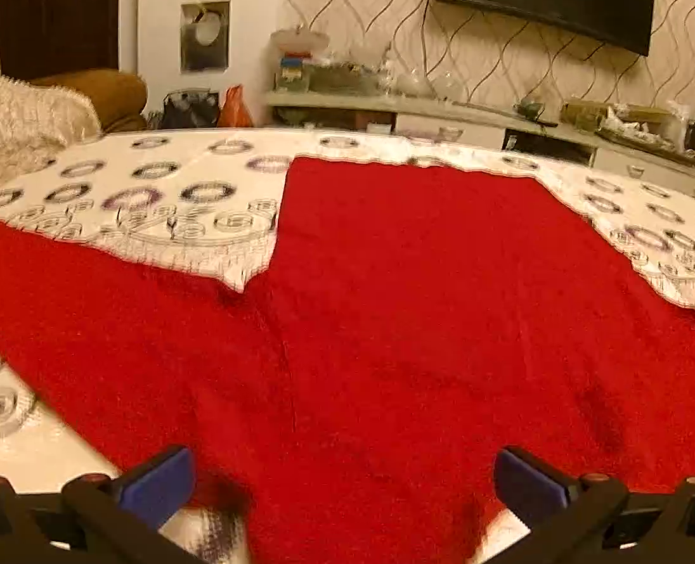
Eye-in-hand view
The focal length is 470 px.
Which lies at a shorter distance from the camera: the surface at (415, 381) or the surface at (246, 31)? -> the surface at (415, 381)
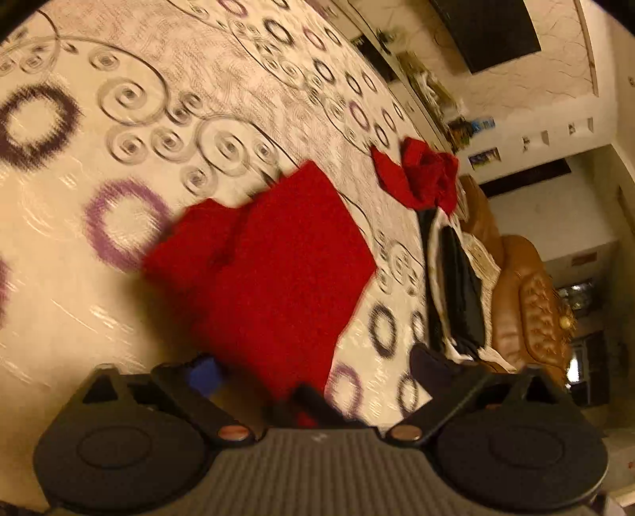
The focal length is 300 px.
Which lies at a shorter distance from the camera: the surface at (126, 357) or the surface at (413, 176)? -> the surface at (126, 357)
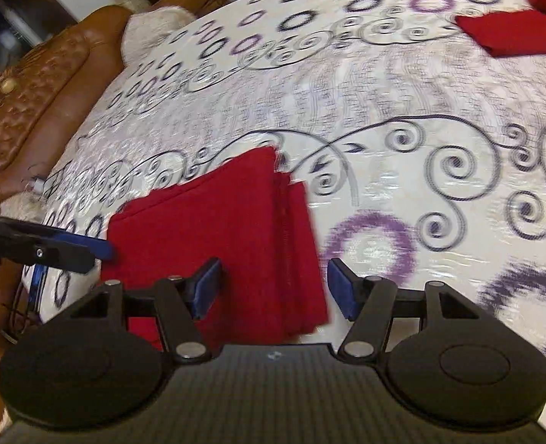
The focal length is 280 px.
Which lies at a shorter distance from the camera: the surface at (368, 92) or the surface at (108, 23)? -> the surface at (368, 92)
